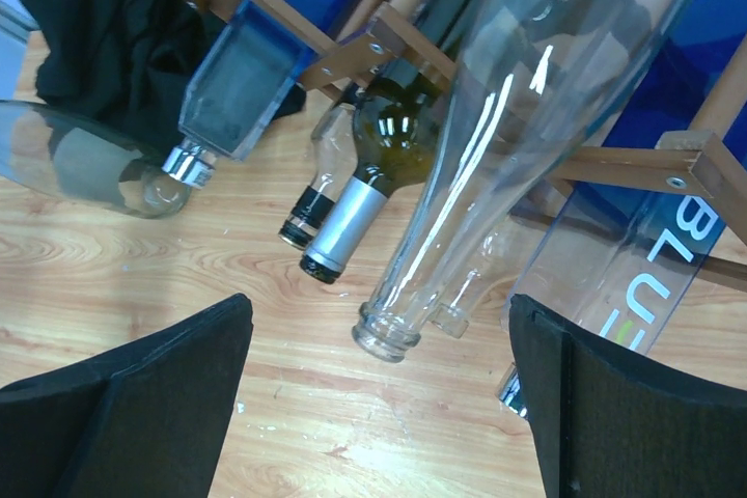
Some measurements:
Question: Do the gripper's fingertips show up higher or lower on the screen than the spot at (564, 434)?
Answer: higher

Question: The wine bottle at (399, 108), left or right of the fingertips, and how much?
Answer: 0.7 cm right

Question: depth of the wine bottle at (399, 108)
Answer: 27.5 cm

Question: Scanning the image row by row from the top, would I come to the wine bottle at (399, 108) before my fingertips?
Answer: yes

